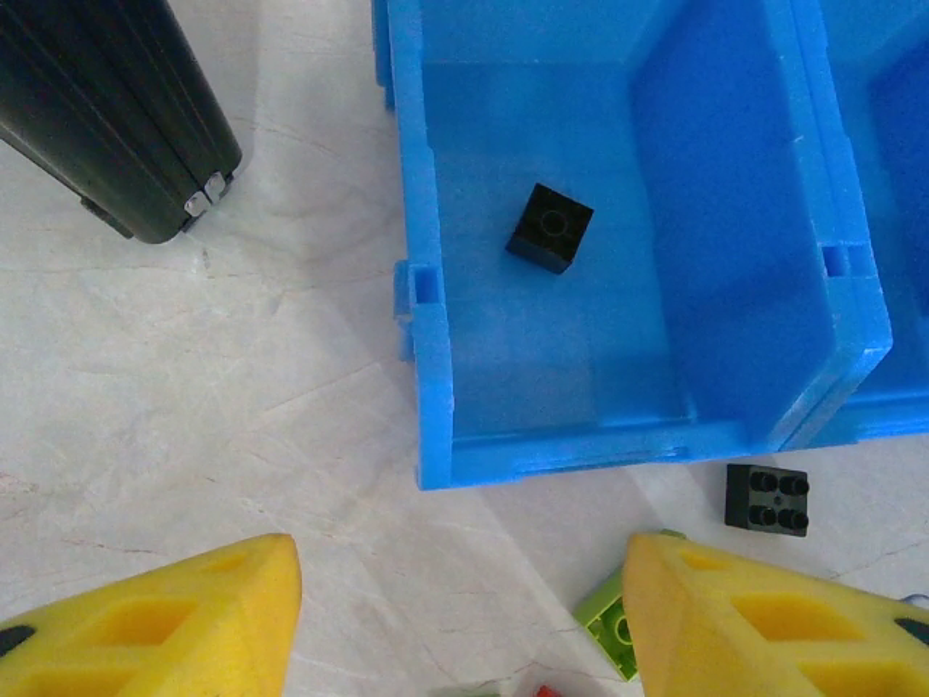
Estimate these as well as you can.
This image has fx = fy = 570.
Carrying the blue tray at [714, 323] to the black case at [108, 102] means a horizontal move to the left in the frame.
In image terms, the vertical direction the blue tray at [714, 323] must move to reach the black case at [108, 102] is up.
